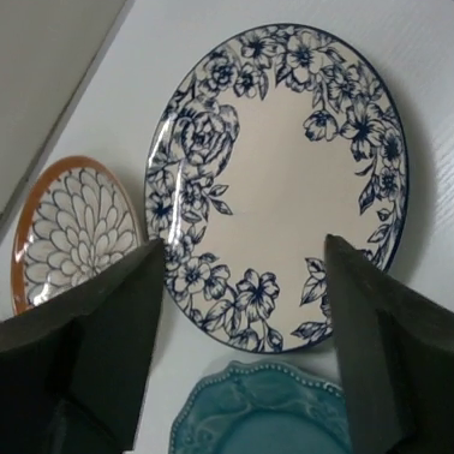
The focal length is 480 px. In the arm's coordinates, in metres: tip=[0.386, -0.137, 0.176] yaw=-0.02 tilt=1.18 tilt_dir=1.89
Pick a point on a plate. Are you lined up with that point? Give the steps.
Plate: at (279, 148)
Where the gripper would land if it went straight down: (425, 259)
Offset right in the picture ~ -0.093 m
Offset up in the picture ~ 0.079 m
Picture right, in the arm's axes = (cos(yaw), sin(yaw)) = (cos(-0.02), sin(-0.02)) = (1.000, -0.020)
Picture up, in the arm's axes = (-sin(yaw), cos(yaw)) = (0.020, 1.000)
Move = offset right * picture right + offset up * picture up = -0.093 * (1.000, -0.020) + 0.079 * (0.020, 1.000) = (-0.091, 0.081) m
New position = tip + move = (0.386, -0.137) + (-0.091, 0.081) = (0.295, -0.056) m
Length of the move = sqrt((-0.091)**2 + 0.081**2) = 0.122 m
Lined up (within 0.02 m)? 0.122 >= 0.02, so no
